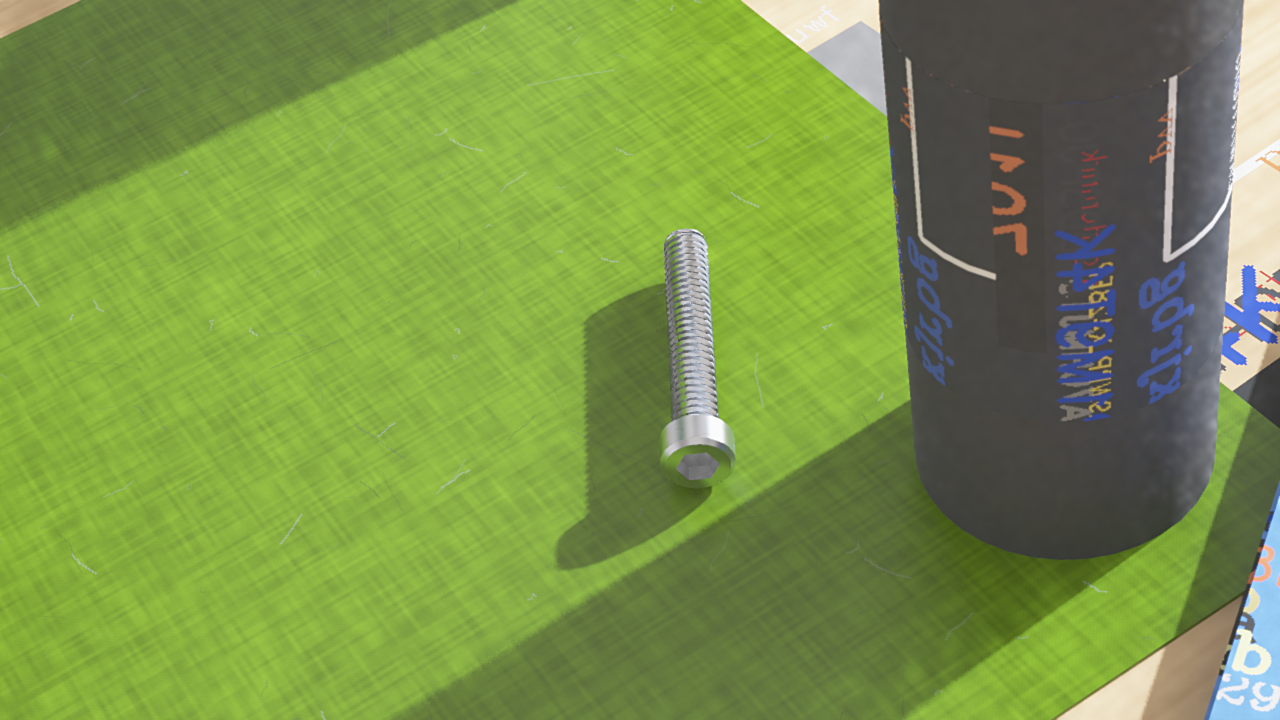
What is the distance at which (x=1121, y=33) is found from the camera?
34.8 centimetres

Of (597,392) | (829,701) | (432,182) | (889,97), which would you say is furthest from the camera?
(432,182)

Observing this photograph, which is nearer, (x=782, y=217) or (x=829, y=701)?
(x=829, y=701)

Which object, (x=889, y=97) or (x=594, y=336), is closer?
(x=889, y=97)

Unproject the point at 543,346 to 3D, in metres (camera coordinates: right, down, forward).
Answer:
(-0.021, -0.003, 0.500)

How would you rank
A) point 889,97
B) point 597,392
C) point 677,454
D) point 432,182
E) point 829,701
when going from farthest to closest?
point 432,182, point 597,392, point 677,454, point 829,701, point 889,97

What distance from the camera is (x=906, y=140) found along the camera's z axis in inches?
15.20

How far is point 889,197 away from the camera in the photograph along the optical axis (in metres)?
0.52

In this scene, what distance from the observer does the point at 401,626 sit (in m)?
0.45

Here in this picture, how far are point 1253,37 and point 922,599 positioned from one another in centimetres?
18.4

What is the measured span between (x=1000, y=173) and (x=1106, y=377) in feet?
0.17

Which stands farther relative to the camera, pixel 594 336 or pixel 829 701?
pixel 594 336

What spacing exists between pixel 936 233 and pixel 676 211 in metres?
0.14

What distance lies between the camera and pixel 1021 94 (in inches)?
14.09

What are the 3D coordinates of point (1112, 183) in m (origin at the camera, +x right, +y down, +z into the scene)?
(0.077, -0.029, 0.370)

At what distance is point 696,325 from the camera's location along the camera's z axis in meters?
0.48

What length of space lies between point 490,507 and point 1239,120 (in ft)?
0.64

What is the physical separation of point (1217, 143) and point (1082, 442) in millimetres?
65

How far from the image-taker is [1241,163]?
0.51m

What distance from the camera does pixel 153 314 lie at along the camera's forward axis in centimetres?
52.5

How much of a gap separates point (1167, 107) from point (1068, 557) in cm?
11.0

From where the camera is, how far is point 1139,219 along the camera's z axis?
1.237ft

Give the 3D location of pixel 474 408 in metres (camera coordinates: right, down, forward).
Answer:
(-0.036, 0.010, 0.490)
